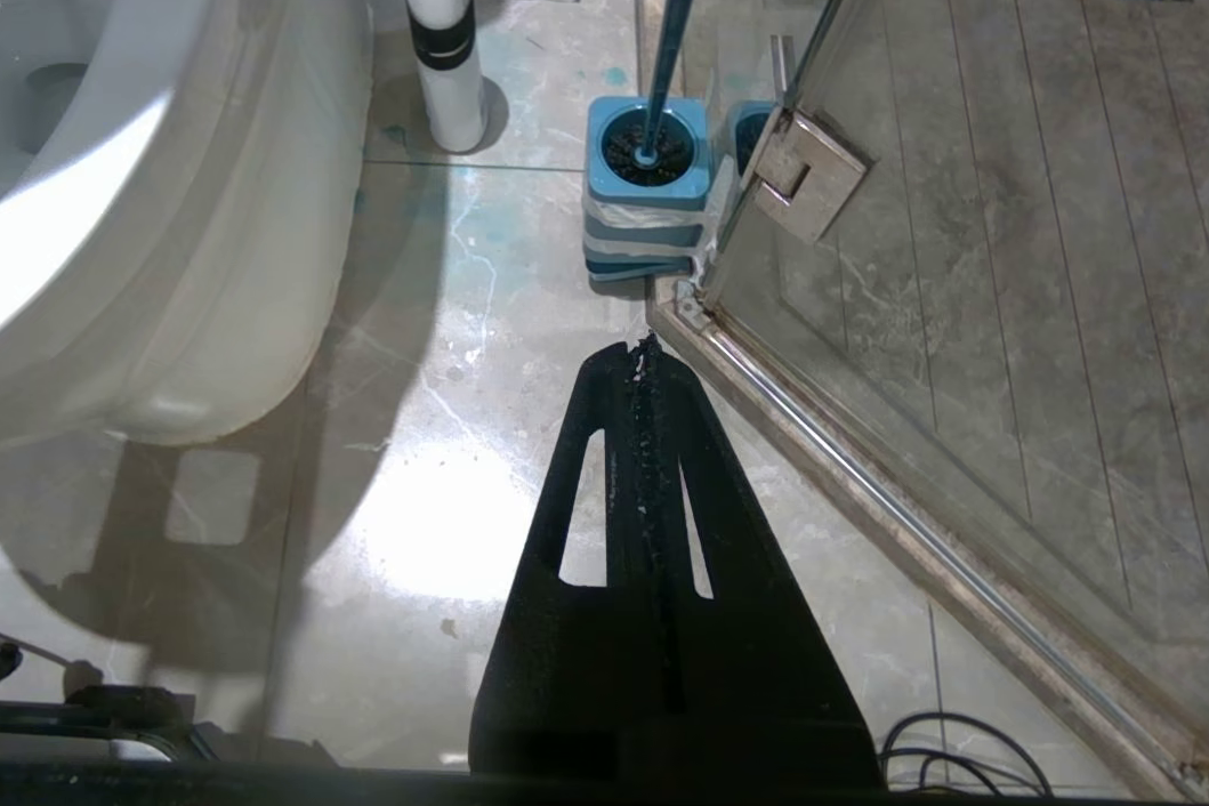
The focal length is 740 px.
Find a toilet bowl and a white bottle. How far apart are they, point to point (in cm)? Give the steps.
Toilet bowl: at (95, 144), depth ≈ 24.6 cm
White bottle: at (450, 110), depth ≈ 71.7 cm
Difference across the image ≈ 20.5 cm
Depth difference = 71.7 - 24.6 = 47.1 cm
Distance = √(difference across the image² + depth difference²) = √(20.5² + 47.1²) = 51.4 cm
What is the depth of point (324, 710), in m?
0.616
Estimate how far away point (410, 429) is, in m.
0.688
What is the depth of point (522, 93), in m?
0.805
